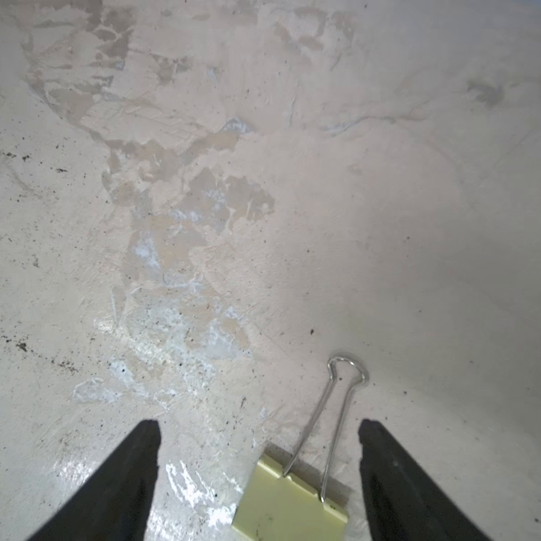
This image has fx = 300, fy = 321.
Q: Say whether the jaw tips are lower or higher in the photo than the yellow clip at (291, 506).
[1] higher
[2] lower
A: 1
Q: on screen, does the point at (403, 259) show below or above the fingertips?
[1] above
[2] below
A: 1
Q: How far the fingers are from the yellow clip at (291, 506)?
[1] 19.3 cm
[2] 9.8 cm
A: 2
